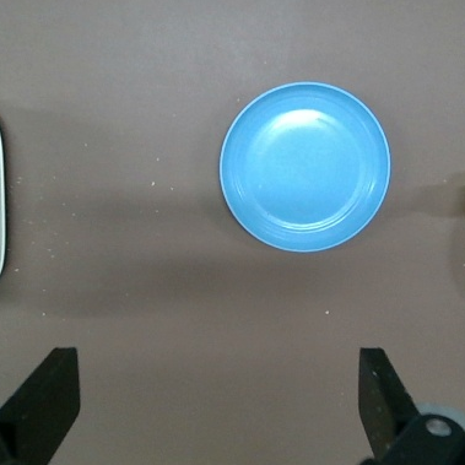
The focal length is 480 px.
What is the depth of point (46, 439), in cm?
12.7
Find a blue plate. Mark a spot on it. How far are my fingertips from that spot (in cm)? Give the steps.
Where the fingertips would meet: at (220, 356), depth ~ 16.4 cm
Blue plate: at (304, 160), depth ~ 56.8 cm
Ahead = object depth - fingertip depth = 56.8 - 16.4 = 40.4 cm
Right of the fingertips ~ 7.5 cm
Down from the fingertips ~ -8.3 cm
Total distance = sqrt(ahead**2 + right**2 + down**2) = sqrt(40.4**2 + 7.5**2 + (-8.3)**2) = 41.9 cm
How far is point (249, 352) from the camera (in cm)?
60.5
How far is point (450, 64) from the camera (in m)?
0.57
